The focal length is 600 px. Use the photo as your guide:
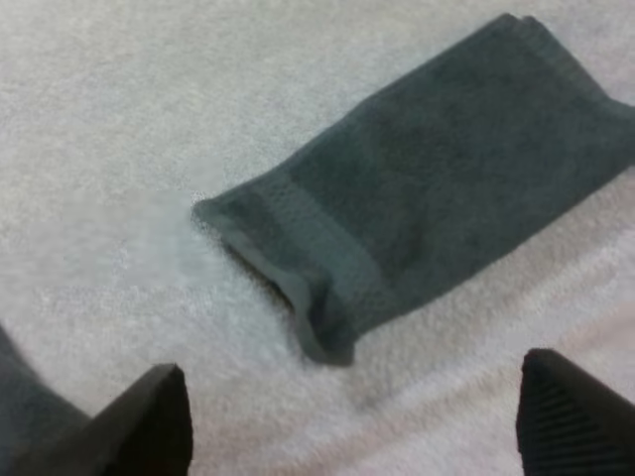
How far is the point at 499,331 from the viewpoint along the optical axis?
14.51 inches

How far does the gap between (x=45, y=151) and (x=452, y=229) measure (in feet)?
0.886

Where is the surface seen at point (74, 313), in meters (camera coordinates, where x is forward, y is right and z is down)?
(0.360, -0.151, 0.038)

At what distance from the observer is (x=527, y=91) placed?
0.429m

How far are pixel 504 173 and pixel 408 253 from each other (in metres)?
0.088

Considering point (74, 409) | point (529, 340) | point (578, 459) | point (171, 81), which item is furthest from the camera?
point (171, 81)

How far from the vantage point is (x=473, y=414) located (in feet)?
1.151

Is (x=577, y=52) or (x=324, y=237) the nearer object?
(x=324, y=237)

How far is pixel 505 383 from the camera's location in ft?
1.174

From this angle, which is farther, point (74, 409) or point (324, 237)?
point (324, 237)

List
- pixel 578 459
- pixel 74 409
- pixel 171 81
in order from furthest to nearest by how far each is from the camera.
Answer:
pixel 171 81, pixel 74 409, pixel 578 459

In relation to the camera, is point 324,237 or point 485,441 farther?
point 324,237

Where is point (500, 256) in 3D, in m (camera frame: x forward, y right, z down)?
(0.385, 0.108, 0.005)

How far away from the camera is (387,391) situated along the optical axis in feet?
1.157

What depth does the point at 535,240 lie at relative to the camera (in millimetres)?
391

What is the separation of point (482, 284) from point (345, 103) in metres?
0.155

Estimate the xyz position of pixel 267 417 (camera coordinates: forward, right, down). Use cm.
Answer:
(34.4, -3.5, 9.6)

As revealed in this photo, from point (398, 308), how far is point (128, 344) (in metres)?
0.161

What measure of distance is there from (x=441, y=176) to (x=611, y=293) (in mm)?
129

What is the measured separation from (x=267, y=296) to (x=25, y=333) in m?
0.141

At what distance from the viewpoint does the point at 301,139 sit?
1.344 feet

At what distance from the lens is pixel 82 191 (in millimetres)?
389

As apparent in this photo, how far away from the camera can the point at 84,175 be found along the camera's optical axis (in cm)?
39.3
